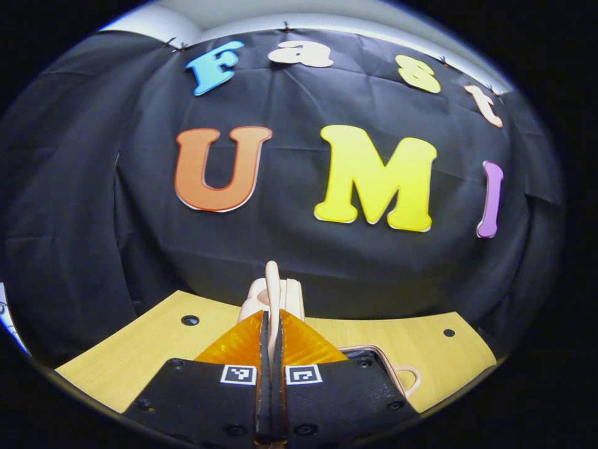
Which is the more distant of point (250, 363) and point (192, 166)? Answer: point (192, 166)
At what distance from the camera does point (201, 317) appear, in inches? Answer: 17.0
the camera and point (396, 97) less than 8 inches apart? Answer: No.
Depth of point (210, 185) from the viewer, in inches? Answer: 19.1
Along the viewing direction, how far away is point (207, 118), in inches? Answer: 18.6
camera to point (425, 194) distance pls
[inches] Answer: 17.4
